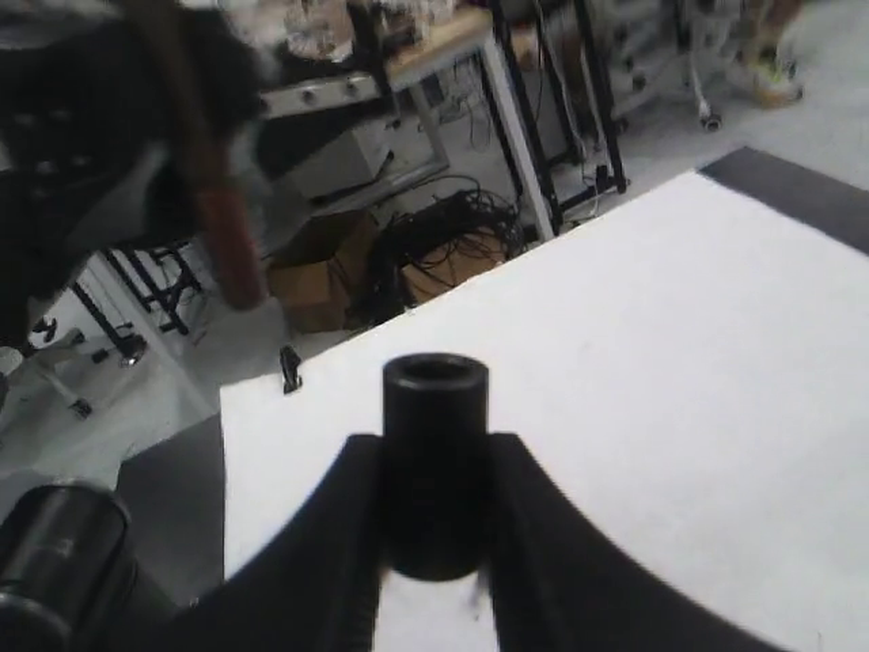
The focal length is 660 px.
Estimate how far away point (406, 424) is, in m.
0.102
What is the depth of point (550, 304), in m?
0.696
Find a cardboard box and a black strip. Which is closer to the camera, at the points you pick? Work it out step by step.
Cardboard box: at (315, 275), depth ~ 199.5 cm
Black strip: at (822, 203), depth ~ 67.0 cm
Comparison: 67.0 < 199.5
Closer: black strip
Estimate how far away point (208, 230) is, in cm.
18.5
